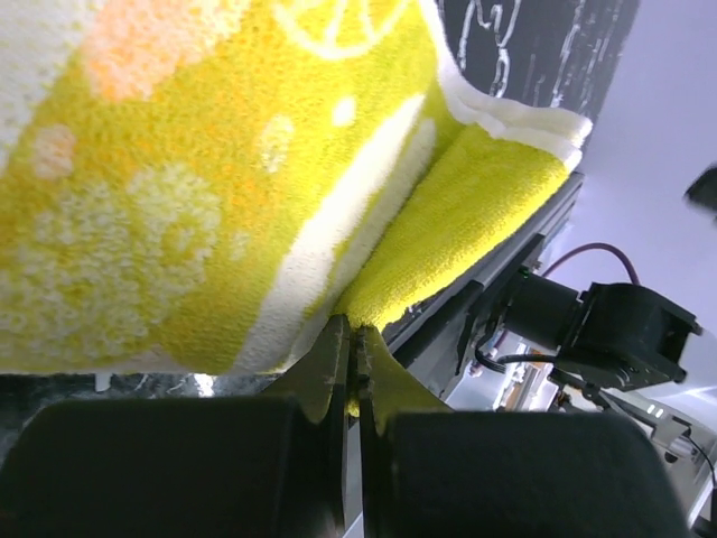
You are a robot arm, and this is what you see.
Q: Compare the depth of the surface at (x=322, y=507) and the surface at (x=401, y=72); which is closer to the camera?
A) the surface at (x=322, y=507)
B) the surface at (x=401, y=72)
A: A)
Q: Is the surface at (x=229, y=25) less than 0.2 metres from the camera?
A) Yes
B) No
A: A)
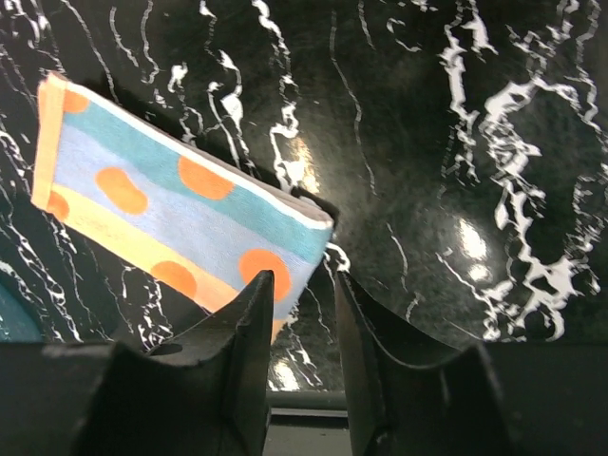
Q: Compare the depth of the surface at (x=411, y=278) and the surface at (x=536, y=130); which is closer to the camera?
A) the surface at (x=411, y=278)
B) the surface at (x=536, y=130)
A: B)
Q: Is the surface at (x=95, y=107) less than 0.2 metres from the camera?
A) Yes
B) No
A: B)
